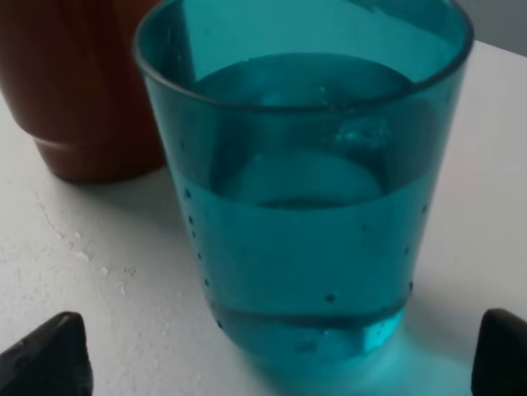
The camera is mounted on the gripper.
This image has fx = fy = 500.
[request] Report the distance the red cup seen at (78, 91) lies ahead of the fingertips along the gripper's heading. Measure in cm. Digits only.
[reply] 9.5
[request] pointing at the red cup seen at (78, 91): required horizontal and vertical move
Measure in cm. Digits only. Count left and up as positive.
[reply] (+7.0, +3.8)
